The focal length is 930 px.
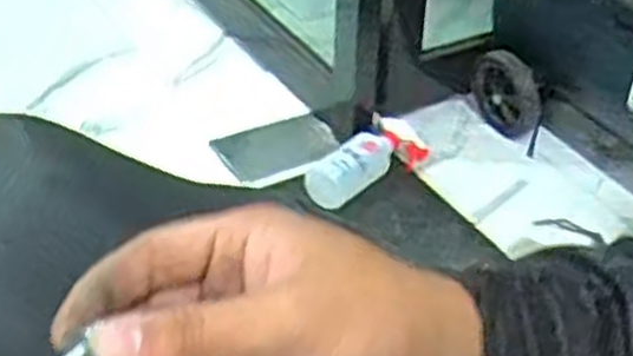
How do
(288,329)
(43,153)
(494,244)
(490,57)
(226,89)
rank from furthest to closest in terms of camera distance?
(226,89), (490,57), (494,244), (43,153), (288,329)

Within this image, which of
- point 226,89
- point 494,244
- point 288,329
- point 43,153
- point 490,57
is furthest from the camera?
point 226,89

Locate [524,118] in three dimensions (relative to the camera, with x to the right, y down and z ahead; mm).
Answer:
(320, -91, 1429)

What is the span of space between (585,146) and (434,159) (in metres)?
0.23

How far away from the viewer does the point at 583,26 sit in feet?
4.15

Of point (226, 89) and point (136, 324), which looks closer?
point (136, 324)

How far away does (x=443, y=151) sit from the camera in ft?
4.67

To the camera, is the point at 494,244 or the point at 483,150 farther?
the point at 483,150

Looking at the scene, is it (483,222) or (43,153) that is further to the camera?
(483,222)

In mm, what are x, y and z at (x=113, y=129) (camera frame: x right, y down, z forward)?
(-334, -81, 1538)

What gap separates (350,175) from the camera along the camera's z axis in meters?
1.30

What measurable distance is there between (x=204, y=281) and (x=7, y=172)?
0.37m

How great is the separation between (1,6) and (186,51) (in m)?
0.39

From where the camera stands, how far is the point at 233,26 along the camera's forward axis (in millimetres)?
1687

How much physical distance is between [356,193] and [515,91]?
0.31 m

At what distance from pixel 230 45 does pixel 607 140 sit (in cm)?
68.1

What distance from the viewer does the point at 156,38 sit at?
1.73m

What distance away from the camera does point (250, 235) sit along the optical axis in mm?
337

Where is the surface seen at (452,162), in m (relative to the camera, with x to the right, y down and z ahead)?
(0.207, -0.024, 1.411)

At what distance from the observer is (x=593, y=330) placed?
33.2cm

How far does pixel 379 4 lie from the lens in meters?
1.35

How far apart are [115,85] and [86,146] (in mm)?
892

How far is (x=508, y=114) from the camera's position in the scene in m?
1.44
